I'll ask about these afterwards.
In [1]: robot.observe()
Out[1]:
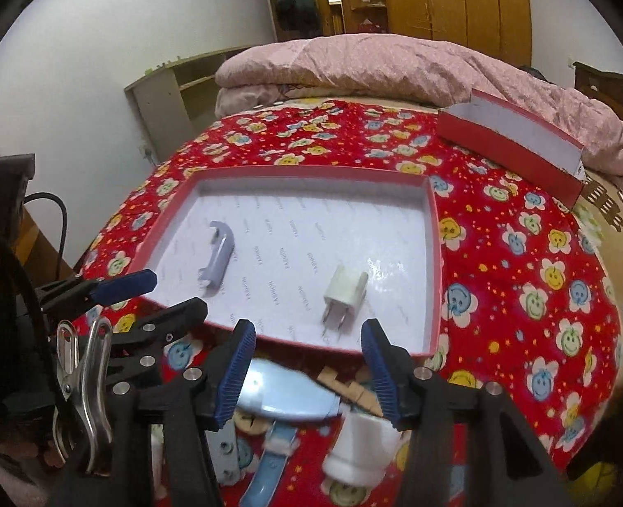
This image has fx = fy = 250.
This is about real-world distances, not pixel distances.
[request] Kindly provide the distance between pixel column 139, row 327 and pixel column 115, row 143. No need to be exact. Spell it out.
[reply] one hundred fifty-four centimetres
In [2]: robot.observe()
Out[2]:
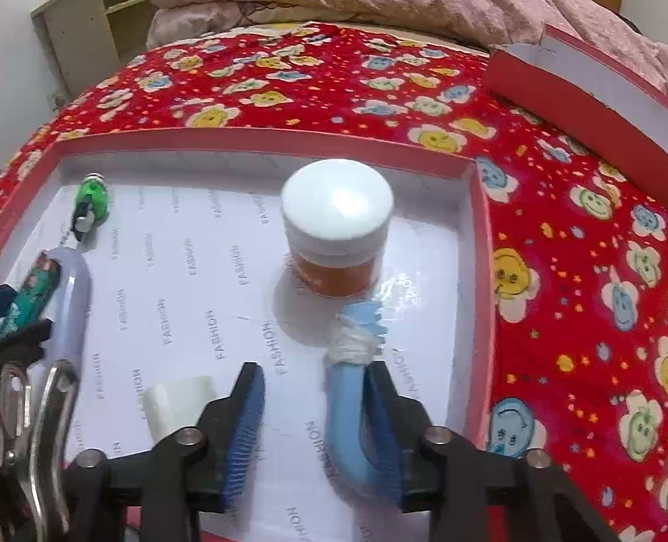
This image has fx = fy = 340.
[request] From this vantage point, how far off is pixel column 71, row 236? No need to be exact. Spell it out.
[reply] seventeen centimetres
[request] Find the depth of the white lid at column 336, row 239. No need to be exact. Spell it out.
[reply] eleven centimetres
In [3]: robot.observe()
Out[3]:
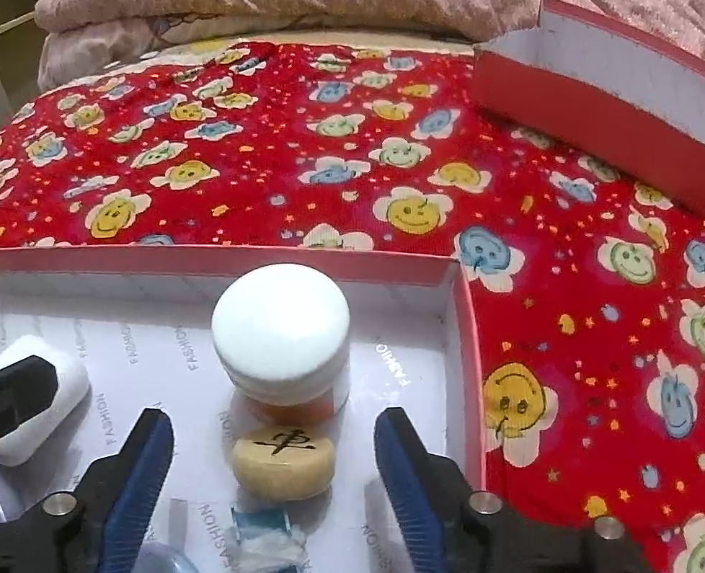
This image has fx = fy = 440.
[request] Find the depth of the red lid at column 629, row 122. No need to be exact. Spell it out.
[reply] twenty-five centimetres
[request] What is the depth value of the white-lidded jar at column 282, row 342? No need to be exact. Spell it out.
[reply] twelve centimetres
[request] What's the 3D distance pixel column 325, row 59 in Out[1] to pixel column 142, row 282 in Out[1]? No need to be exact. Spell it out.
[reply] seventy-eight centimetres
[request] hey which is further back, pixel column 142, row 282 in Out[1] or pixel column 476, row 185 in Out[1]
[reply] pixel column 476, row 185 in Out[1]
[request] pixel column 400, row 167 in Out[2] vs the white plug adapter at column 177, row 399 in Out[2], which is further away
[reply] pixel column 400, row 167 in Out[2]
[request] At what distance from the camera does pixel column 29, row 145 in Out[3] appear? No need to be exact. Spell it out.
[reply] thirty-three centimetres
